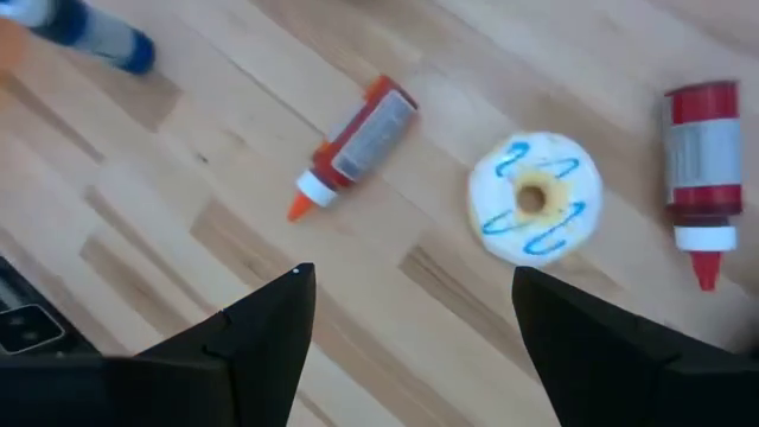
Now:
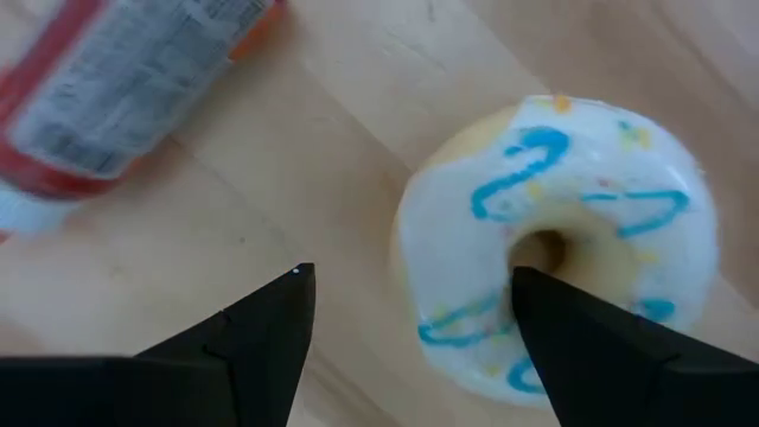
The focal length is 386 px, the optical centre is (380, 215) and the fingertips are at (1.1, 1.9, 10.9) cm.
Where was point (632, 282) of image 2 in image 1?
[566, 196]
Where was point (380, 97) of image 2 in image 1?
[456, 143]
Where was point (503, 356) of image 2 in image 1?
[519, 238]
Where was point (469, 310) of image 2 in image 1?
[500, 216]
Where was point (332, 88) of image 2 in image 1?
[437, 142]
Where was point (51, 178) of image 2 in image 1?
[340, 180]
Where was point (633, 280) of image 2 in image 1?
[567, 195]
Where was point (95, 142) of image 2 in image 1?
[354, 165]
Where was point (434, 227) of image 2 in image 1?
[481, 181]
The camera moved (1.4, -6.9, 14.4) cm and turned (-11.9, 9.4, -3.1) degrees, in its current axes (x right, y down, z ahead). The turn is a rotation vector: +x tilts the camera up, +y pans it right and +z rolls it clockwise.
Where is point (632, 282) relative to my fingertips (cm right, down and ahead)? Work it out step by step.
Same point in image 1: (566, 196)
Lens distortion: small
Corrected for the turn = (566, 196) rotated by (11.9, -9.4, 3.1) degrees = (500, 126)
Shift in y = 126 − 282 = -156 px
Pixels from centre = 126 − 215 = -89 px
Depth = (focal length × move down − pixels from centre × move ahead) / shift = (386 × (-6.9) − (-89) × 14.4) / (-156) = (-2663.4 − (-1281.6)) / (-156) = -1381.8 / (-156) = 8.9 cm
Right of the camera = (x − centre x) × depth / focal length = (632 − 380) × 8.9 / 386 = 5.8 cm
Down from the camera = (y − centre y) × depth / focal length = (282 − 215) × 8.9 / 386 = 1.5 cm
Offset = (right, down, depth) − fingertips = (5.8, 1.5, 8.9) − (1.1, 1.9, 10.9) = (4.7, -0.4, -2.0) cm
Between the fingers? maybe
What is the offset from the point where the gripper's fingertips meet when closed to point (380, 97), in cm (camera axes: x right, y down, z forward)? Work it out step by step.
Same point in image 1: (456, 143)
Lens distortion: small
Corrected for the turn = (456, 143) rotated by (11.9, -9.4, 3.1) degrees = (400, 60)
Shift in y = 60 − 97 = -37 px
Pixels from centre = 60 − 215 = -155 px
Depth = (focal length × move down − pixels from centre × move ahead) / shift = (386 × (-6.9) − (-155) × 14.4) / (-37) = (-2663.4 − (-2232)) / (-37) = -431.4 / (-37) = 11.7 cm
Right of the camera = (x − centre x) × depth / focal length = (380 − 380) × 11.7 / 386 = 0.0 cm
Down from the camera = (y − centre y) × depth / focal length = (97 − 215) × 11.7 / 386 = -3.6 cm
Offset = (right, down, depth) − fingertips = (0.0, -3.6, 11.7) − (1.1, 1.9, 10.9) = (-1.1, -5.5, 0.8) cm
Between the fingers? no
